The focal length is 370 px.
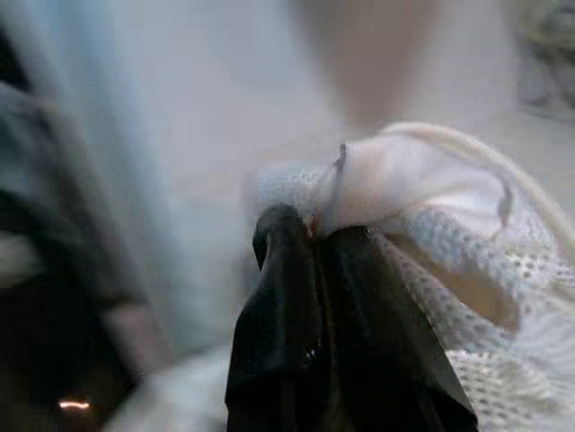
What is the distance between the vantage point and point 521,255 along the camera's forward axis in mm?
73

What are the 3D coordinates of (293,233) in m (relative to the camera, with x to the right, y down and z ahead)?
(0.001, 0.005, 0.076)

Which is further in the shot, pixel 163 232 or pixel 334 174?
pixel 163 232

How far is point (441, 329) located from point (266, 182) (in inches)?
2.13

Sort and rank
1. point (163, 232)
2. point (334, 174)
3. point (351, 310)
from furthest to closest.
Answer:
1. point (163, 232)
2. point (334, 174)
3. point (351, 310)

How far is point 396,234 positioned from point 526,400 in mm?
39

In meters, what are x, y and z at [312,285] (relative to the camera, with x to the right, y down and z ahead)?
(0.004, 0.013, 0.064)

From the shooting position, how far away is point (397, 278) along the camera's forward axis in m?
0.066

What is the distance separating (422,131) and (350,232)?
4.0cm

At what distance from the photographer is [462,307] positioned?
0.068 m

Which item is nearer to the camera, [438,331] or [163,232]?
[438,331]

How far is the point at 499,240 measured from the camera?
0.075m

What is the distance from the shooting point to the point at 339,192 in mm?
82

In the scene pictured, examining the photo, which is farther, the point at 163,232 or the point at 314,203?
the point at 163,232

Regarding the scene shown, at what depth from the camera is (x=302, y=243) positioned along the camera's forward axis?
0.240ft

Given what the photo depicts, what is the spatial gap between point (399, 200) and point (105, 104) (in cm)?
15.6

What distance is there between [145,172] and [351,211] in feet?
0.466

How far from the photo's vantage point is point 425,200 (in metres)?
0.082

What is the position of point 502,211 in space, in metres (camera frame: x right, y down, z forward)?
(0.047, 0.000, 0.079)

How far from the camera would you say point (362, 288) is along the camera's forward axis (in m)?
0.063

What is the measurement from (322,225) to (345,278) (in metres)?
0.018

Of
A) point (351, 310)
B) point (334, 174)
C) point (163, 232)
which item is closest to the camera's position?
point (351, 310)

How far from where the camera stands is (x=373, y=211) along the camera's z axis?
0.081 meters
